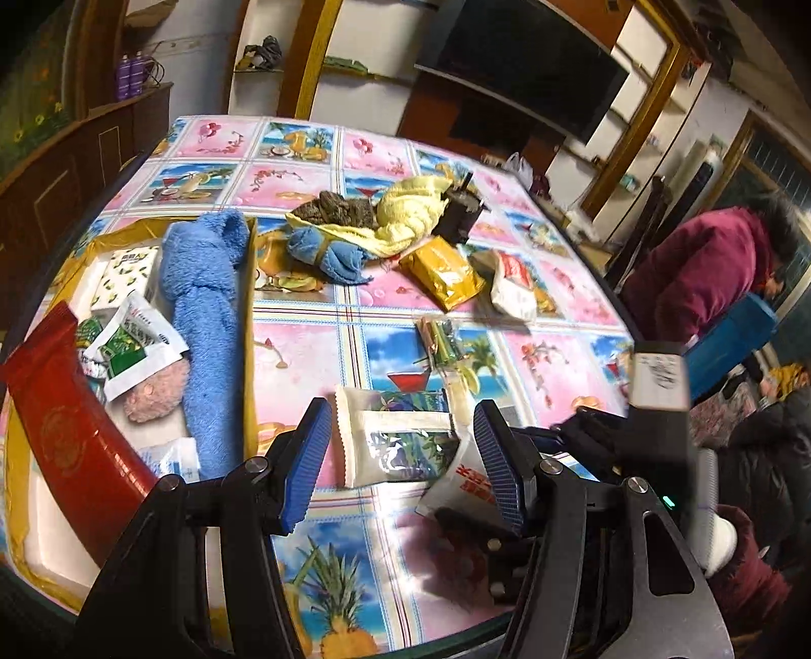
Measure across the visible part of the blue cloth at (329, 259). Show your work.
True size ≈ 3.2 cm
Edges: (324, 273), (338, 240)
Size in the image = √((338 − 324)² + (273 − 240)²) = 36 px
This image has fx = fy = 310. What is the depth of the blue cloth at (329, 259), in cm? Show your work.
Distance from the camera = focal length × true size / size in the image = 310 × 3.2 / 36 = 27.6 cm
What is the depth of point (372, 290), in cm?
28.6
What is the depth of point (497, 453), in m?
0.088
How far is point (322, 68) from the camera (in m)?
1.033
